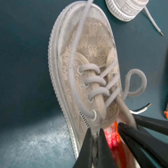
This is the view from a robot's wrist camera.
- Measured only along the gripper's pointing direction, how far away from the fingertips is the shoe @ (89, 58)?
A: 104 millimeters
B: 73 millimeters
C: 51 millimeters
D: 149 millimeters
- C: 51 millimeters
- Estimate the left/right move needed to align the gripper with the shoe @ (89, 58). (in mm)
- left 7 millimeters
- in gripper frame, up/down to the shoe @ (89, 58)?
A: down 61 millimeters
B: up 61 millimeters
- B: up 61 millimeters
